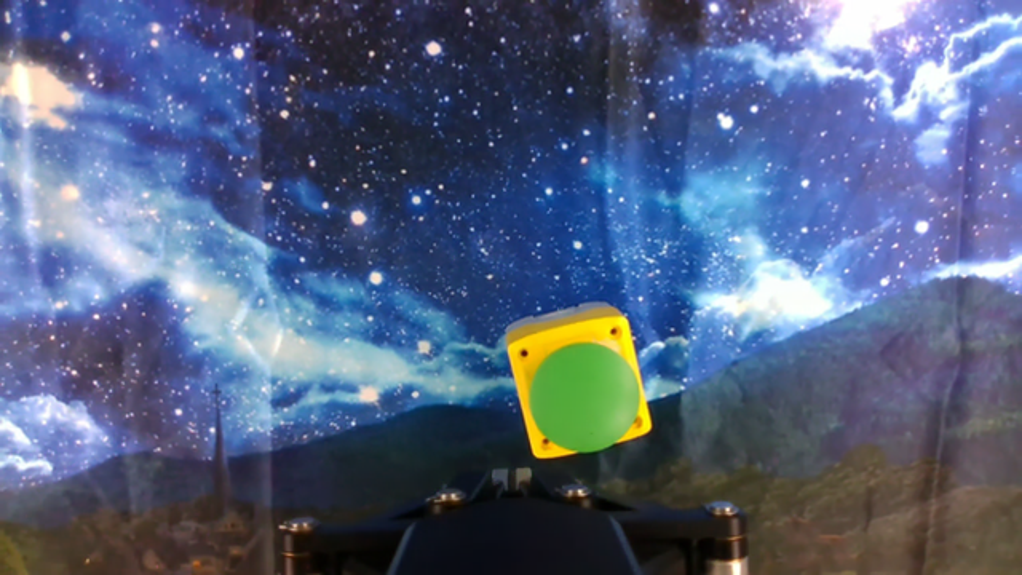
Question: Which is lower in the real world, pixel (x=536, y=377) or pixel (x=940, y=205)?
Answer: pixel (x=940, y=205)

